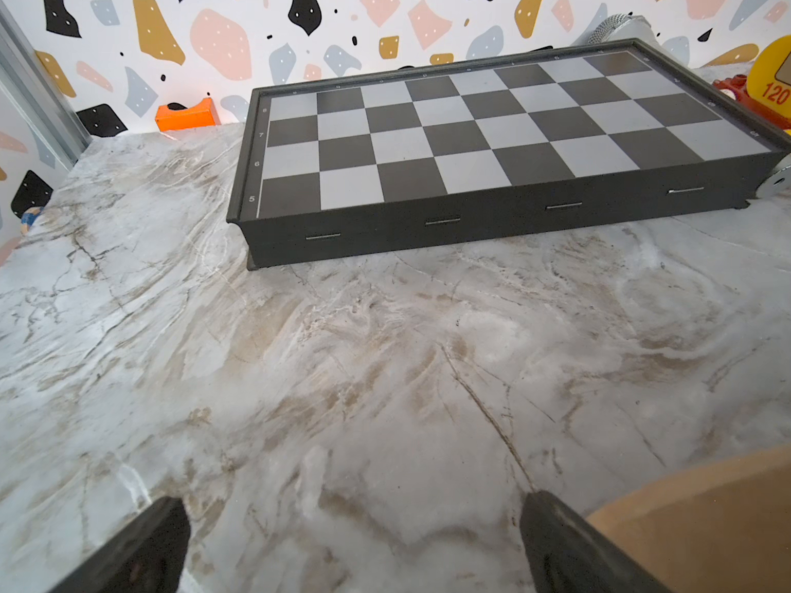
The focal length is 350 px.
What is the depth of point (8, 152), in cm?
33.4
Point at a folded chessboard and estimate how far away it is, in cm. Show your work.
Position in the image: (508, 140)
Opposite edges: (233, 180), (753, 113)
Size in the image = √((753 − 233)² + (180 − 113)²) = 524 px
Real size ≈ 35.0 cm
Depth = focal length × real size ÷ size in the image = 350 × 35.0 ÷ 524 = 23.4 cm
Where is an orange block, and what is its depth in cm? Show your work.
Position in the image: (186, 112)
Opposite edges: (156, 122), (216, 110)
Size in the image = √((216 − 156)² + (122 − 110)²) = 61 px
Real size ≈ 6.4 cm
Depth = focal length × real size ÷ size in the image = 350 × 6.4 ÷ 61 = 36.7 cm
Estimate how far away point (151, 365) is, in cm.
20.4
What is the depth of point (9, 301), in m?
0.24
